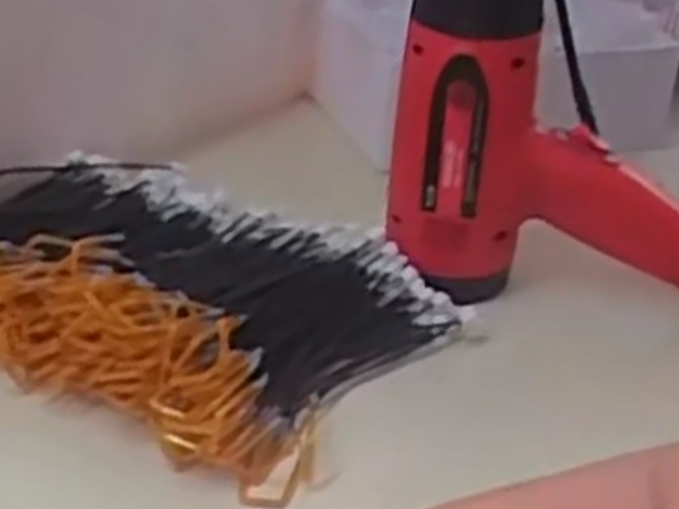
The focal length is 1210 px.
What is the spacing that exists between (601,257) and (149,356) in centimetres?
26.6

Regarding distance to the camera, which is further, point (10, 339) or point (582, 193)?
point (582, 193)

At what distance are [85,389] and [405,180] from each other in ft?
0.667

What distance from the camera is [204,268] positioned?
0.610m

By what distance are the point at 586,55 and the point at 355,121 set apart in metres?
0.168

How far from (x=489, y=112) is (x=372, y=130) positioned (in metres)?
0.260

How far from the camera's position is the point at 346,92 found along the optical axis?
0.847 m

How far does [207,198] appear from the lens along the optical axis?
0.699 m

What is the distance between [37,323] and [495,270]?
0.245 metres

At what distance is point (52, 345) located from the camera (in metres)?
0.545

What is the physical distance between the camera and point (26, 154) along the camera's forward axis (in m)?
0.923

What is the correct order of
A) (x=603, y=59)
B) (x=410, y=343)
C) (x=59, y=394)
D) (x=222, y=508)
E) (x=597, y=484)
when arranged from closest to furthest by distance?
(x=597, y=484)
(x=222, y=508)
(x=59, y=394)
(x=410, y=343)
(x=603, y=59)

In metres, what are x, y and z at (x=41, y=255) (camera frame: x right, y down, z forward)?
(-0.140, 0.000, 0.576)

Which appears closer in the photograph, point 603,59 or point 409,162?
point 409,162

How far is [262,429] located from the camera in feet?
1.764

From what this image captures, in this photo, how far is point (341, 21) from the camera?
0.796 metres

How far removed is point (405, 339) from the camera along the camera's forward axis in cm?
61.1

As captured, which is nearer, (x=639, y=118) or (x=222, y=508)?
(x=222, y=508)

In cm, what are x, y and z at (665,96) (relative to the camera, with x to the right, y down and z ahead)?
(23.9, -11.6, 88.2)

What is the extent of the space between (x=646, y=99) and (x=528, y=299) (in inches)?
11.44

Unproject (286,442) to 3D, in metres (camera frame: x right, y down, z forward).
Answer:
(-0.024, 0.084, 0.544)

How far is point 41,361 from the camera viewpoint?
21.66 inches

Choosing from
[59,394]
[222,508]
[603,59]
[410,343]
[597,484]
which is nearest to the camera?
[597,484]
